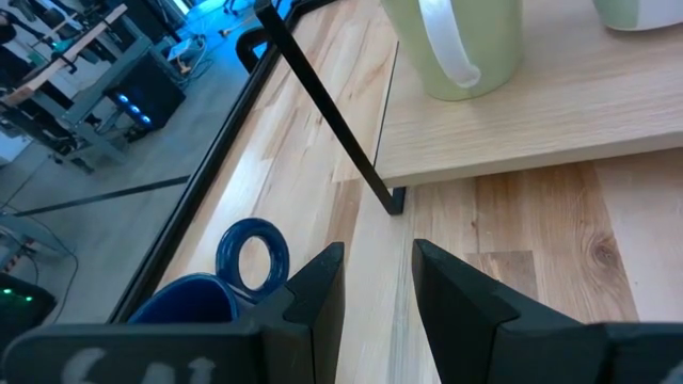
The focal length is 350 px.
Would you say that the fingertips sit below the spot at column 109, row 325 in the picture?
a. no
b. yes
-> a
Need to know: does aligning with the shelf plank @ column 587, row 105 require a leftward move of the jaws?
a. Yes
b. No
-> b
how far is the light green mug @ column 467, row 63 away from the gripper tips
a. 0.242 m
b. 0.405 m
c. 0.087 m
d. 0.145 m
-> d
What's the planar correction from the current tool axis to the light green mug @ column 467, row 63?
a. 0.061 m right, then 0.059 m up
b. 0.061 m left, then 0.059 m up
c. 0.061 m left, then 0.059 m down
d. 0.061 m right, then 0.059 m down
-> a
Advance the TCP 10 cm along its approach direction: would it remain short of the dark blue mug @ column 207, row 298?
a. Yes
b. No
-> b
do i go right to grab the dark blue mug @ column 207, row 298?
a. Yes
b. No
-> b
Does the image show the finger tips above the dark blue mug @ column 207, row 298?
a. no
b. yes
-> b
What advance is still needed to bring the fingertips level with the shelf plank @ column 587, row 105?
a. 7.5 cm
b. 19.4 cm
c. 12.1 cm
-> c
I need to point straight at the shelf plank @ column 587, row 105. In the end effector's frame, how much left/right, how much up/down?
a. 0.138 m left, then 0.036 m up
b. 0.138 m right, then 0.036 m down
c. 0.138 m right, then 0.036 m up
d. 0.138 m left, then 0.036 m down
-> c
